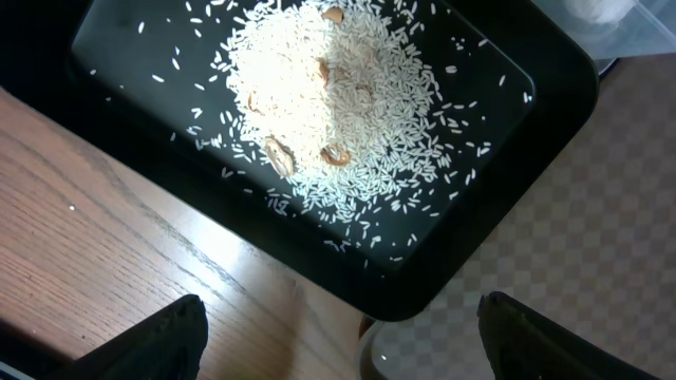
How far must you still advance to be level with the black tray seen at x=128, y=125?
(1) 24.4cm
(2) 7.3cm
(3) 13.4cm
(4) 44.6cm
3
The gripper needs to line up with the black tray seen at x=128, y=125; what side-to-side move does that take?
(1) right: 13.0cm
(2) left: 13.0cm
2
